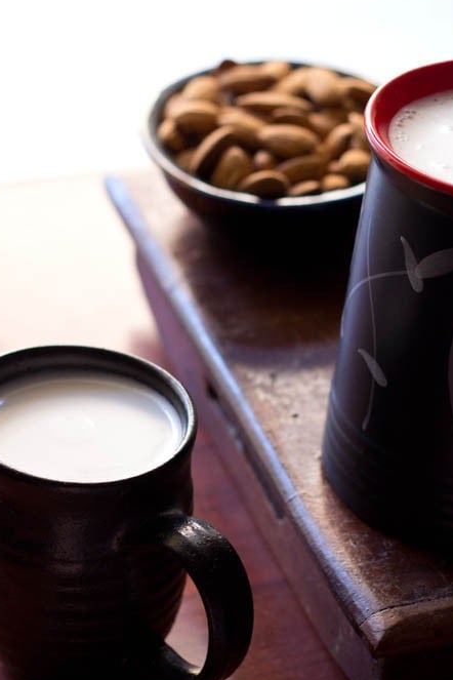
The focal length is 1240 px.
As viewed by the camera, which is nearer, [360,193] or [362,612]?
[362,612]

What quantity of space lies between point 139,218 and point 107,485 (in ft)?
1.27

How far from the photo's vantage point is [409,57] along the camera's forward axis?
1790 mm

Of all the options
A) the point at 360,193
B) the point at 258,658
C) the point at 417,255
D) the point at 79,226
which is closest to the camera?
the point at 417,255

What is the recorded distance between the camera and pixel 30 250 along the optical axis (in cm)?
94

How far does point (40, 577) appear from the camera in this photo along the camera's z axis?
0.54 meters

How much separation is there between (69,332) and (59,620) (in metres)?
0.34

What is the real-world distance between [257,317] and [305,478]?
159mm

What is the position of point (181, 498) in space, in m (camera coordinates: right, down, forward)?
(-0.02, 0.07, 0.55)

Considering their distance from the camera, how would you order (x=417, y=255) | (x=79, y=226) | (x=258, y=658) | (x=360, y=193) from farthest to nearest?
(x=79, y=226), (x=360, y=193), (x=258, y=658), (x=417, y=255)

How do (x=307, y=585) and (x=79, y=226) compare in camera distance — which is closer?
(x=307, y=585)

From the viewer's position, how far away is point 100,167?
155 cm

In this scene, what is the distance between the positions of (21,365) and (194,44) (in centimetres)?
133

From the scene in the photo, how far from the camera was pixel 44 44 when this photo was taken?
1.77 m

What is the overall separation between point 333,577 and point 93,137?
115 cm

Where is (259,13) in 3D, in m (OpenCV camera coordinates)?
(0.05, -0.50, 1.92)

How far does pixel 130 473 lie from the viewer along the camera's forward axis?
0.55 m

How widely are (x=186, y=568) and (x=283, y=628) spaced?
152mm

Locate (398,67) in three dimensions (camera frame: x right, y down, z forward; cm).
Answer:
(25, -39, 181)

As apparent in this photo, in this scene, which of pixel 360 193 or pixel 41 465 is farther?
pixel 360 193

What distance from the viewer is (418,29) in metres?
1.84

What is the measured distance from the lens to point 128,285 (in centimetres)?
92

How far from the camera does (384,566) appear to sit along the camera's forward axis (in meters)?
0.60
